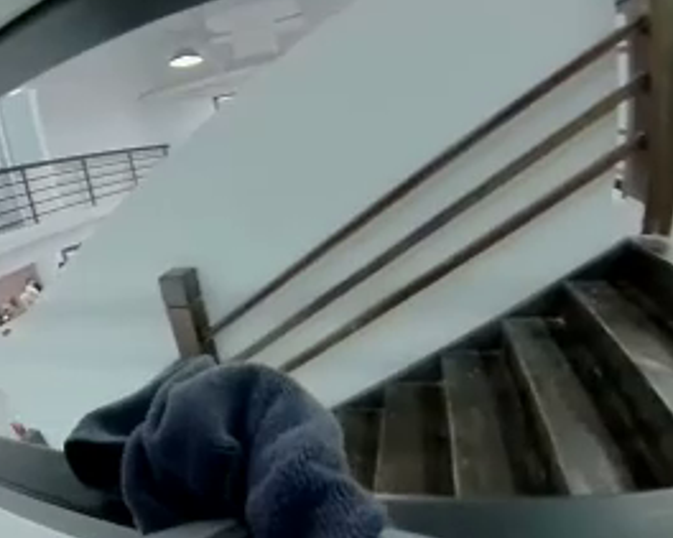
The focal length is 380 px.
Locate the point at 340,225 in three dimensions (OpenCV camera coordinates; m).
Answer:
(0.016, -0.168, 1.504)

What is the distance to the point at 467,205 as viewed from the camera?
1.38 m

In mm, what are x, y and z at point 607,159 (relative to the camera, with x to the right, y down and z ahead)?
(950, -408, 1243)

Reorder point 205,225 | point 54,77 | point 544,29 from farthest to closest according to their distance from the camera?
1. point 54,77
2. point 205,225
3. point 544,29

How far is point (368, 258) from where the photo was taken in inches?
59.56

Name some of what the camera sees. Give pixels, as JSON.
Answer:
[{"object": "cloth", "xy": [233, 467]}]

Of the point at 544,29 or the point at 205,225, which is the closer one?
the point at 544,29

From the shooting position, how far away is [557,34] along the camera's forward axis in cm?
118.1

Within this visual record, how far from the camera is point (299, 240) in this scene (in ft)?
5.11

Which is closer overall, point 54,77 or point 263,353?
point 263,353

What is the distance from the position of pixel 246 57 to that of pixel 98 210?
324.9cm

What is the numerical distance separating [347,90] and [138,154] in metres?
6.49

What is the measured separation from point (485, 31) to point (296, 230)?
0.99m

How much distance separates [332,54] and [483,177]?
26.81 inches

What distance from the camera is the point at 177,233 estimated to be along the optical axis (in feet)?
5.44

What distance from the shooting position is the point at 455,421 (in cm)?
110.9

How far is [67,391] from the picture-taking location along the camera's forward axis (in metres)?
2.15

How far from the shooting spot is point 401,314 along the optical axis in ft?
5.06
